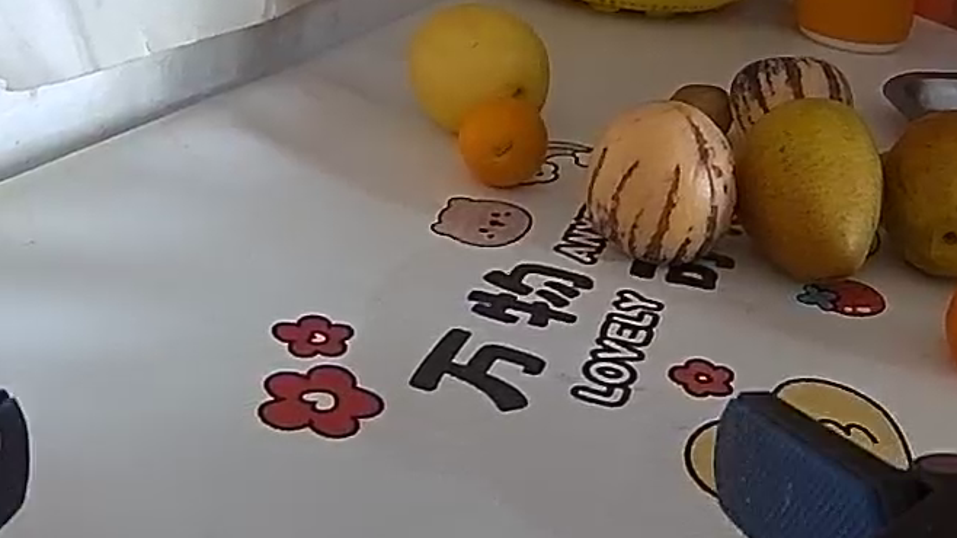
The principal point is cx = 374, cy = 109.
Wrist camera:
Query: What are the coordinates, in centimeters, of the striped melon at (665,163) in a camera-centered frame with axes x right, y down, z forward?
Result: (9.1, 0.8, 32.5)
